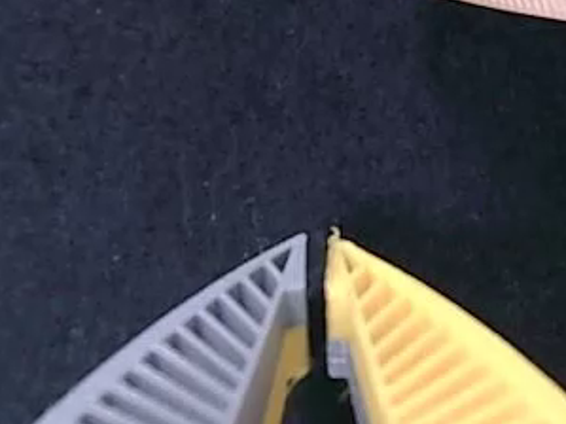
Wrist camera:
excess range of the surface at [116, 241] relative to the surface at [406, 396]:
6.5 cm
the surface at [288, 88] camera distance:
16.2 cm
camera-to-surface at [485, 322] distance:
15.6 cm
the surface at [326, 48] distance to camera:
16.0 cm
